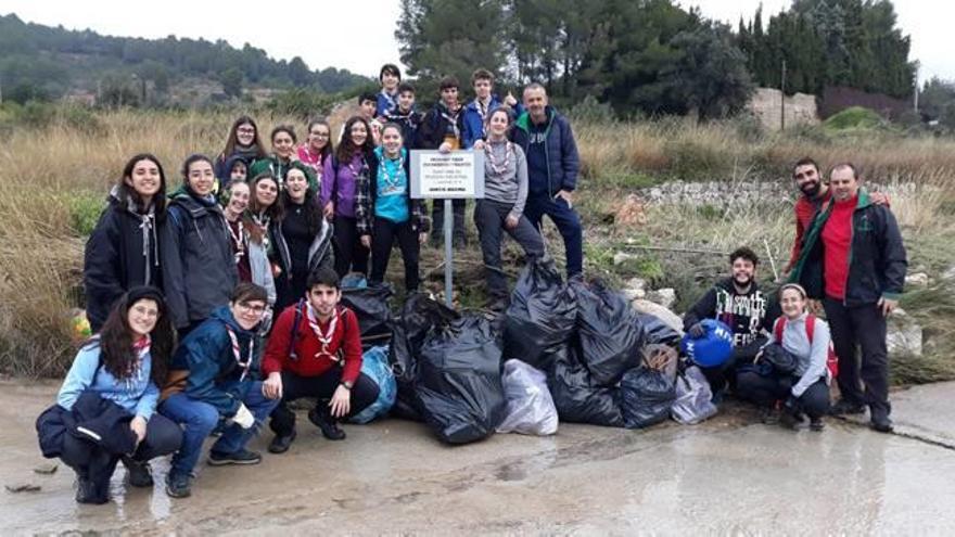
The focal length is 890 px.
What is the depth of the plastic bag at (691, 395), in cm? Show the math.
Edge pixels: (691, 365), (691, 424)
Physical span ≈ 36.0 cm
Span in the image = 424 − 365 = 59 px
Depth = focal length × physical span ÷ span in the image = 890 × 36.0 ÷ 59 = 543.1 cm
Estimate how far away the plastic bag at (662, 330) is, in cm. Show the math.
Edge pixels: (643, 334), (681, 334)
Physical span ≈ 25.2 cm
Span in the image = 681 − 643 = 38 px
Depth = focal length × physical span ÷ span in the image = 890 × 25.2 ÷ 38 = 590.2 cm
